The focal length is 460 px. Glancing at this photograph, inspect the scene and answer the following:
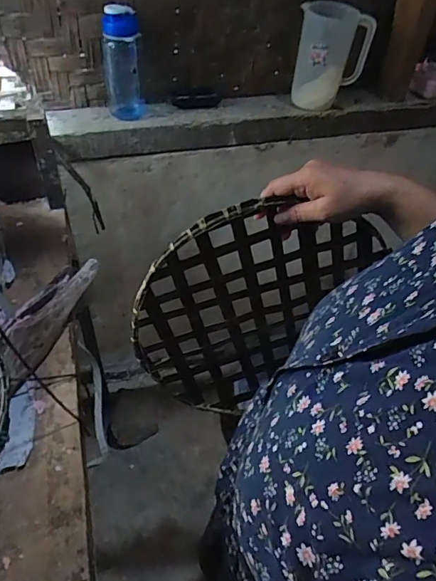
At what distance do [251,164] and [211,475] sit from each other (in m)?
0.86

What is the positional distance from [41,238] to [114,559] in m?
0.85

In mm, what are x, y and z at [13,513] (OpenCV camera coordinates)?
(-232, 252, 515)

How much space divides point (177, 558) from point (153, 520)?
0.12m

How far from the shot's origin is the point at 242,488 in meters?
0.30

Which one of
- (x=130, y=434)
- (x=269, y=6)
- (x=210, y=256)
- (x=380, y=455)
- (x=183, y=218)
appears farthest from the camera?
(x=130, y=434)

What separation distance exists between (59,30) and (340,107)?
584 millimetres

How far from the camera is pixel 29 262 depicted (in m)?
0.78

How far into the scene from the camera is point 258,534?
10.65 inches

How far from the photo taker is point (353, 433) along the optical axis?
0.24 metres

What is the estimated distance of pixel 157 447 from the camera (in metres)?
1.34

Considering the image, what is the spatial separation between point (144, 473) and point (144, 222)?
0.72 metres

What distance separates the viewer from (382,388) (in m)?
0.24

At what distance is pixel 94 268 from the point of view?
2.326 feet

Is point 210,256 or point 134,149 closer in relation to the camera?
point 210,256

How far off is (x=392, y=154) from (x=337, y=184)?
29.63 inches

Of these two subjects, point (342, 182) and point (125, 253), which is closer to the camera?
point (342, 182)

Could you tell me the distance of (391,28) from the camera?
960 mm

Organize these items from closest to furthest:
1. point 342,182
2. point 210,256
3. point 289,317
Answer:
point 342,182 < point 210,256 < point 289,317

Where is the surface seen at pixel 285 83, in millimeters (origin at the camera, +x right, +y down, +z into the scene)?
(151, -463, 1033)

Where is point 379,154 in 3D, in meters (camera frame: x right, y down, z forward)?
(0.383, -0.323, 1.095)

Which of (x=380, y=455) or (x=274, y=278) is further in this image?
(x=274, y=278)

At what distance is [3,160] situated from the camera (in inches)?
31.39
